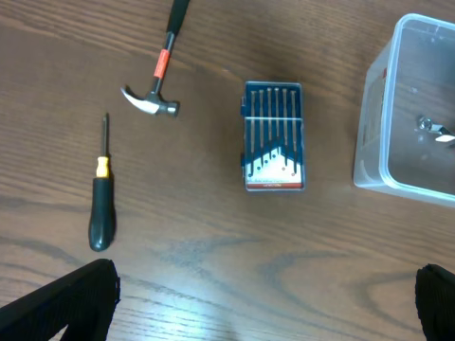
Relative to the end effector, the hammer falls on the left.
To face the container located at (442, 69) head-on, the arm should shift in its camera frame up.
Lining my fingers up with the screwdriver takes a sideways move of seventeen centimetres left.
The left/right gap between the gripper fingers and the container located at (442, 69) measures twenty-two centimetres right.
Along the gripper's pointing direction, the screwdriver lies ahead of the fingertips by twenty centimetres.
